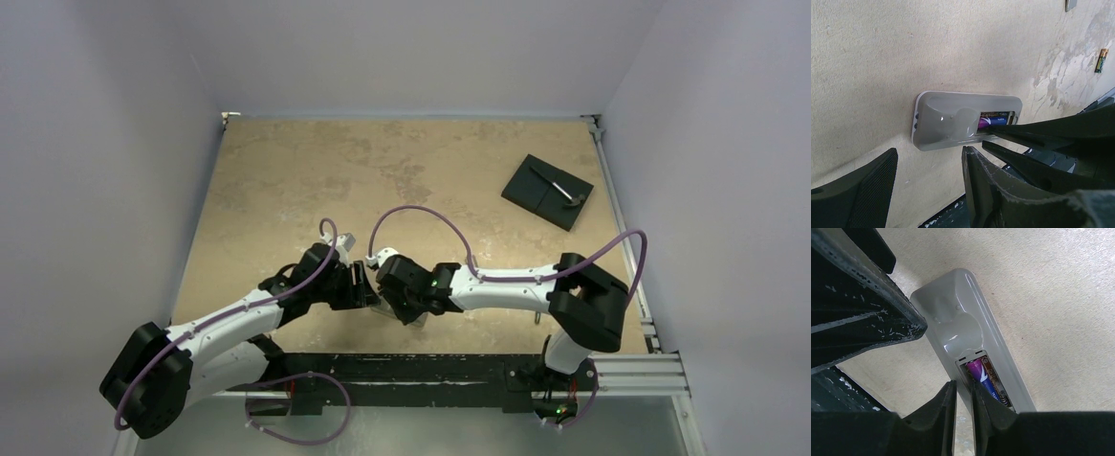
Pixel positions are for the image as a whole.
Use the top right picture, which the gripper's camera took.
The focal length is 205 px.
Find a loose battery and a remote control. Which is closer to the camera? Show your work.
Loose battery: at (1101, 60), depth: about 36.8 cm
Remote control: at (952, 121), depth: about 16.5 cm
Comparison: 16.5 < 36.8
Closer to the camera: remote control
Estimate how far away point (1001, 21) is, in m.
0.197
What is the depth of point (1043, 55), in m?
0.259
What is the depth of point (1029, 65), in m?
0.246
